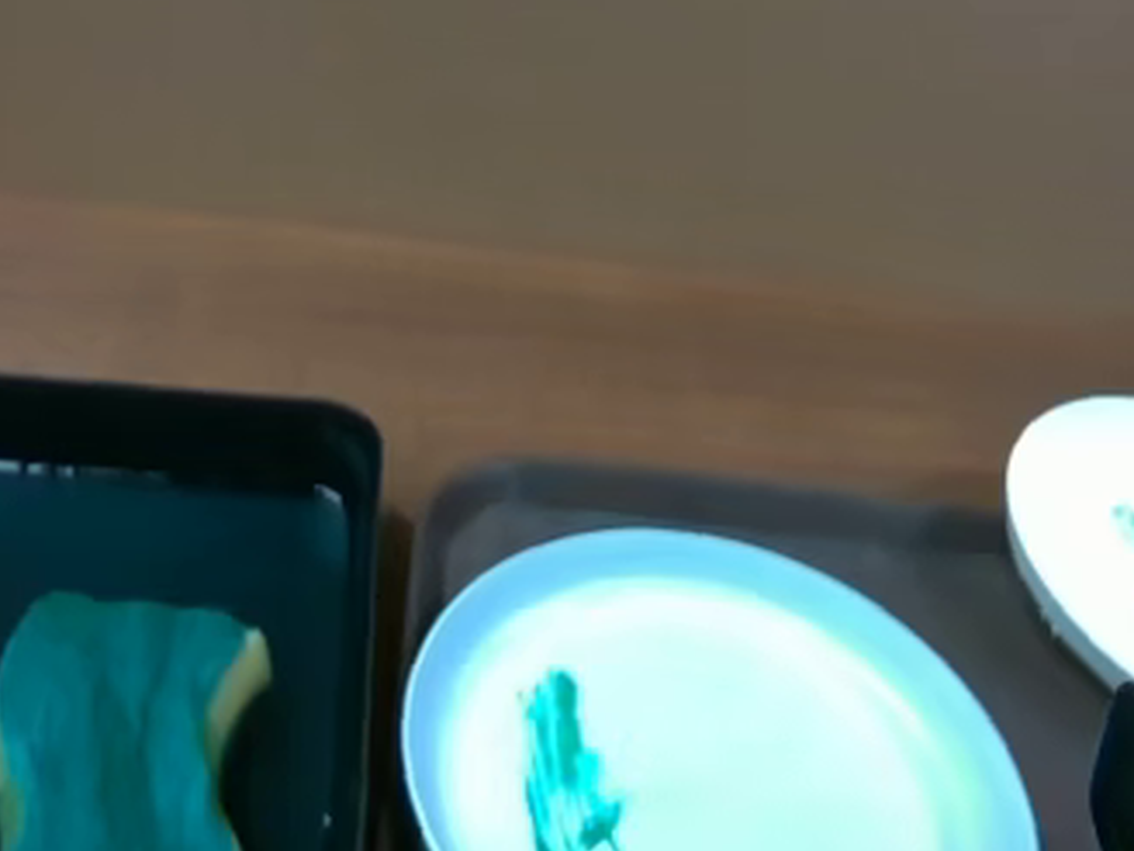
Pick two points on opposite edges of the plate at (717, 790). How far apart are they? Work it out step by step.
Real size ≈ 18.4 cm
Opposite edges: (402, 748), (1004, 748)
Size in the image = 1004 - 402 = 602 px
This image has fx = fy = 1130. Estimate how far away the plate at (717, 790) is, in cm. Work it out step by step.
Distance from the camera = focal length · real size / size in the image = 1130 · 18.4 / 602 = 34.5 cm
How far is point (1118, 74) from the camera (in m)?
0.600
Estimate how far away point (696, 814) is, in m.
0.327
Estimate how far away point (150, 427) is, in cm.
40.3
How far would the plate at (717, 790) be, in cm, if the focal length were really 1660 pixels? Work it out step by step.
Distance from the camera = focal length · real size / size in the image = 1660 · 18.4 / 602 = 50.7 cm
